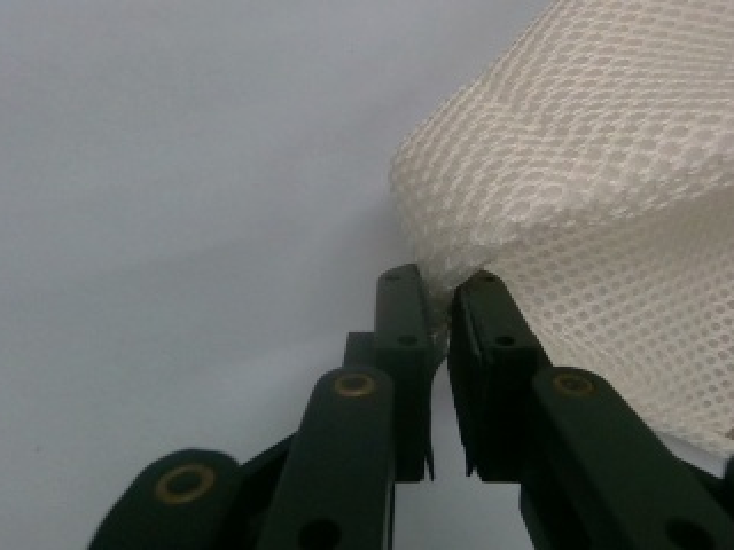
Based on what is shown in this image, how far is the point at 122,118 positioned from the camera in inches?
5.63

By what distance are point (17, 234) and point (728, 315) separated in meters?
0.22

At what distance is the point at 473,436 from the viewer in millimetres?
79

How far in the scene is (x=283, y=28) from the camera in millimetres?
165

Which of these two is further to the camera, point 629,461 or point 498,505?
point 498,505

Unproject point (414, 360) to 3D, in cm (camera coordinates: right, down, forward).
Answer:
(0.7, 1.3, 7.7)

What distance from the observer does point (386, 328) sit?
8.3 centimetres

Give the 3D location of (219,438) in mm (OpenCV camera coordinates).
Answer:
(-36, 41, 124)

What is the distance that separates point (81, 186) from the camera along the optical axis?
0.14m

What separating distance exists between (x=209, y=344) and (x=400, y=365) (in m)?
0.07

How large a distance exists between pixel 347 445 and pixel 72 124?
5.02 inches

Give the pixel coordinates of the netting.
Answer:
(636, 147)

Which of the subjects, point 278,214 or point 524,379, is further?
point 278,214

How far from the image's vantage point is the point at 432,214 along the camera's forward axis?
0.354ft

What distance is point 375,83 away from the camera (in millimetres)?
167

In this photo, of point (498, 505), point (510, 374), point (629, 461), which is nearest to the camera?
point (629, 461)

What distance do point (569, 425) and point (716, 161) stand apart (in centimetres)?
6.4

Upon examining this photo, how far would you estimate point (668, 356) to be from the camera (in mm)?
159
